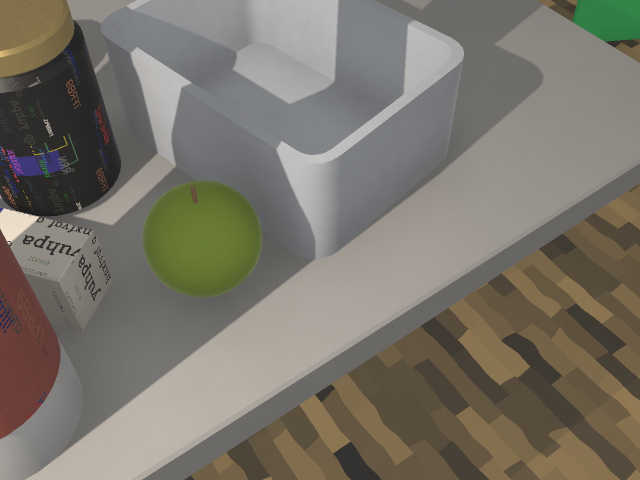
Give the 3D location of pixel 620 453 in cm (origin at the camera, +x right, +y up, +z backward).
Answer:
(44.5, -31.7, -107.8)

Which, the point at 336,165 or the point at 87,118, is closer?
the point at 336,165

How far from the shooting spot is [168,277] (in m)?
0.365

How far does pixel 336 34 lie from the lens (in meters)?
0.479

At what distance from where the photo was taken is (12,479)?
1.073 ft

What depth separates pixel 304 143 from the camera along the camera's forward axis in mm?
469

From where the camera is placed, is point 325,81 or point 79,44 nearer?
point 79,44

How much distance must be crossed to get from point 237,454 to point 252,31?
72.9cm

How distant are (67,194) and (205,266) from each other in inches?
4.48

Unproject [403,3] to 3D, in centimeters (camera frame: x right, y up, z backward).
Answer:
(6.6, 18.7, -57.6)

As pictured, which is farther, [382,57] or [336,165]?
[382,57]

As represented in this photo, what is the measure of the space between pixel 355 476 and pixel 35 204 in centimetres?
76.8

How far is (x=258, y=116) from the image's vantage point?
19.15 inches

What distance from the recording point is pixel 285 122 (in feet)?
1.583

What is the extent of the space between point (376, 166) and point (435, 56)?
0.085m

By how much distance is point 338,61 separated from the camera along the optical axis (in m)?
0.494

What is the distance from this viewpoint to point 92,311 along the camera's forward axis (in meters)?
0.388

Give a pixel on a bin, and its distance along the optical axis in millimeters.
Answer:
(295,97), 499 millimeters
